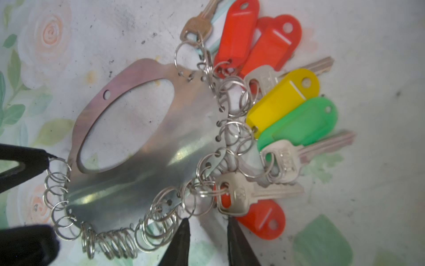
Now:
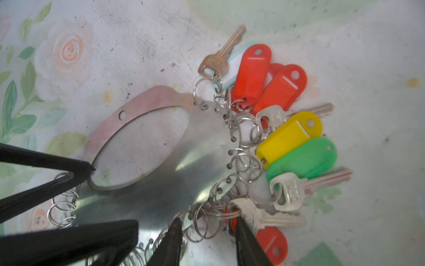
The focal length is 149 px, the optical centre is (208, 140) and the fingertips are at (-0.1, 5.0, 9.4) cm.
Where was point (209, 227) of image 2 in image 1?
[199, 204]
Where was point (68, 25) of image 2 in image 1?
[46, 6]
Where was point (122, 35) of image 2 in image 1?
[99, 9]
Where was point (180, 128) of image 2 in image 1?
[164, 103]
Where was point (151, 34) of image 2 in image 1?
[129, 3]
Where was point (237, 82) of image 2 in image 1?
[221, 44]
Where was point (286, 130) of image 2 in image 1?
[278, 93]
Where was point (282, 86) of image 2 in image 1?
[273, 42]
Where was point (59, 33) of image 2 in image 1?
[38, 16]
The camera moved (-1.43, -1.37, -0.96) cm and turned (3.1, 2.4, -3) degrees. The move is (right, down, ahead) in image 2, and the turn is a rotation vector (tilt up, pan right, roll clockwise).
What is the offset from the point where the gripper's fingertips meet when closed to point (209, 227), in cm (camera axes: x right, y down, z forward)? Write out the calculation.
Match in image 1: (199, 204)
Lens distortion: small
With the camera's turn undone = (199, 204) rotated by (-3.1, -2.4, 3) degrees = (189, 213)
Disparity in x = 189 - 209 = -20 px
Pixels from centre = 189 - 208 = -19 px
Depth = (focal length * move right - pixels from centre * move ahead) / disparity = (149 * (-1.43) - (-19) * (-0.96)) / (-20) = (-213.07 - 18.24) / (-20) = -231.31 / (-20) = 11.6 cm
Right of the camera ~ 0.1 cm
Down from the camera ~ 6.3 cm
Offset = (right, down, depth) - fingertips = (0.1, 6.3, 11.6) - (-0.1, 5.0, 9.4) = (0.2, 1.3, 2.2) cm
Would closing now pinch that exact spot? no
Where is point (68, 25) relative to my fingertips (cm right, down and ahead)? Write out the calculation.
Match in image 1: (46, 6)
Lens distortion: small
With the camera's turn undone = (46, 6) rotated by (-3.1, -2.4, 3) degrees = (47, 6)
Disparity in x = 47 - 68 = -21 px
Pixels from centre = 47 - 208 = -161 px
Depth = (focal length * move right - pixels from centre * move ahead) / disparity = (149 * (-1.43) - (-161) * (-0.96)) / (-21) = (-213.07 - 154.56) / (-21) = -367.63 / (-21) = 17.5 cm
Right of the camera ~ -16.4 cm
Down from the camera ~ -12.7 cm
Offset = (right, down, depth) - fingertips = (-16.4, -12.7, 17.5) - (-0.1, 5.0, 9.4) = (-16.3, -17.7, 8.1) cm
Would closing now pinch that exact spot? no
